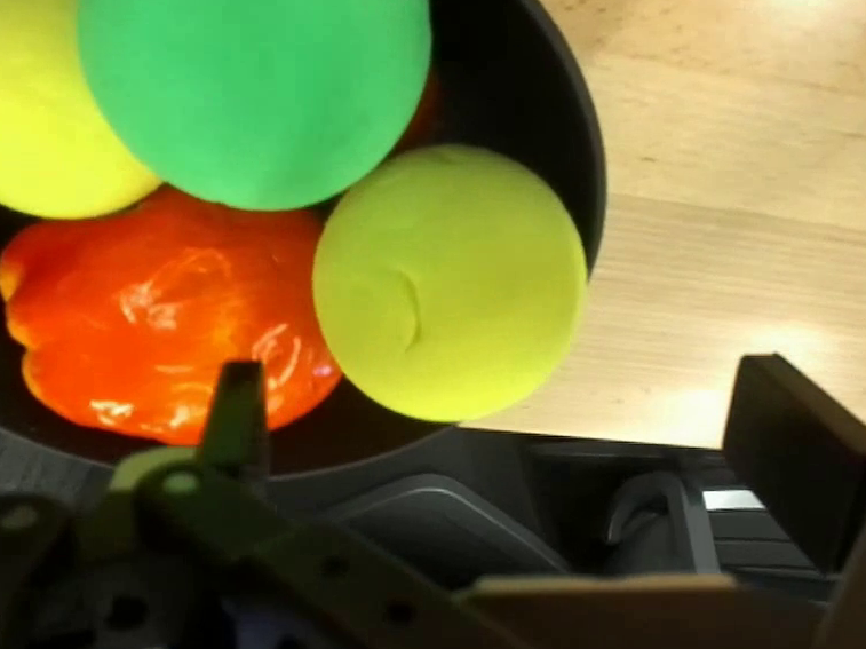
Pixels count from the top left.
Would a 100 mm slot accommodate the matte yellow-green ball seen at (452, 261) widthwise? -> Yes
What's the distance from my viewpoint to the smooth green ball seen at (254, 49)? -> 136 mm
